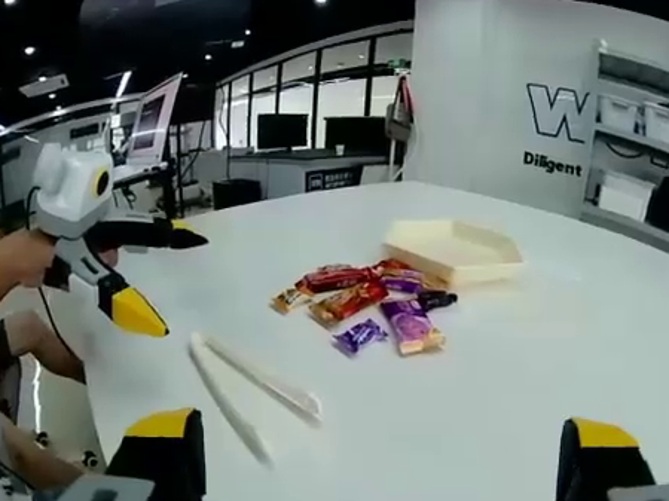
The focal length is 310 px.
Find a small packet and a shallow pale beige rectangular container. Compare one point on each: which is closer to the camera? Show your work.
Small packet: at (367, 332), depth ≈ 26.6 cm
Shallow pale beige rectangular container: at (460, 251), depth ≈ 46.8 cm
Comparison: 26.6 < 46.8
Answer: small packet
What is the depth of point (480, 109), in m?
2.269
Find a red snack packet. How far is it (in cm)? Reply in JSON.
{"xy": [327, 311], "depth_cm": 29.2}
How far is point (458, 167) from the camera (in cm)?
251.3
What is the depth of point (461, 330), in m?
0.289
